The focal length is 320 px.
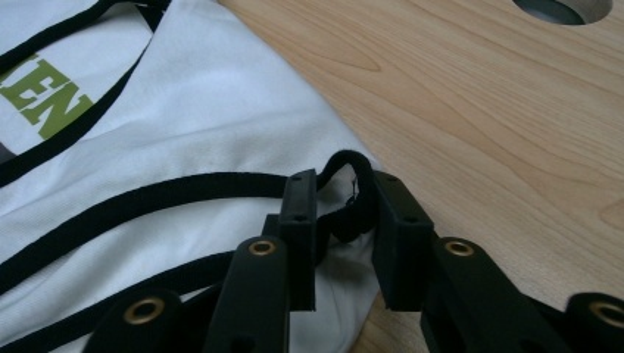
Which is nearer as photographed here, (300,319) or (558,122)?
(300,319)

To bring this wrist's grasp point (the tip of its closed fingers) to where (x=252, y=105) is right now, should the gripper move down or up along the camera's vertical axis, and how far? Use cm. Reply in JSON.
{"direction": "up", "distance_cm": 3.6}

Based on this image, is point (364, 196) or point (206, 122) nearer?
point (364, 196)

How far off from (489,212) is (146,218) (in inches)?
4.67

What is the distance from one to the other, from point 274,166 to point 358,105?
0.056 meters

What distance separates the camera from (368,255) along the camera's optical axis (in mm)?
89

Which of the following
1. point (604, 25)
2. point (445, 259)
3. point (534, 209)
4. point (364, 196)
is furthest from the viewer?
point (604, 25)

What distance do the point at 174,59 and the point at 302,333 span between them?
0.424 feet

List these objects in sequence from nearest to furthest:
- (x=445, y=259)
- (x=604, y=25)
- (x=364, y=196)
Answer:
(x=445, y=259), (x=364, y=196), (x=604, y=25)

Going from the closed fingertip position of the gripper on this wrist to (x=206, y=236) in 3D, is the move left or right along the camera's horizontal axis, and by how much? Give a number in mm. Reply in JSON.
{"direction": "left", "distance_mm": 41}

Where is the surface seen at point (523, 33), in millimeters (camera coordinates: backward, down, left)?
(-154, -69, -103)

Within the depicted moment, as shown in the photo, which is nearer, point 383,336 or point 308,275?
point 308,275

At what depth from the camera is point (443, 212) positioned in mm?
114

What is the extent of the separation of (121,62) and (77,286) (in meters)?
0.100

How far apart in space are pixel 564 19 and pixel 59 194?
23.9cm

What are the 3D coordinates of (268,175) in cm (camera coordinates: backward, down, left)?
(-9.5, 0.0, 1.3)

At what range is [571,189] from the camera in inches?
4.57

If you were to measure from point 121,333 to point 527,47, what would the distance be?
186mm

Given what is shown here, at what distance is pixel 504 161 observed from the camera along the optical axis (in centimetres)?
12.2

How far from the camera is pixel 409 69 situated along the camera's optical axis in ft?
0.478

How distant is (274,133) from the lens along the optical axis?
100 mm

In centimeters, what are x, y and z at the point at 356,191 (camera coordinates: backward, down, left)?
(-9.6, 0.5, -1.4)

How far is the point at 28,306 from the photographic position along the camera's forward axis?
10.1 cm

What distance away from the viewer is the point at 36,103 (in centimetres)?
14.0

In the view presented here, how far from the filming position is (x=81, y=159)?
12.4 centimetres

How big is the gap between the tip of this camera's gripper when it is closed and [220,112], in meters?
0.061

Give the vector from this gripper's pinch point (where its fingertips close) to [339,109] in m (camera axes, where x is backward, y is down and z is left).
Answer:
(-0.024, -0.035, -0.003)
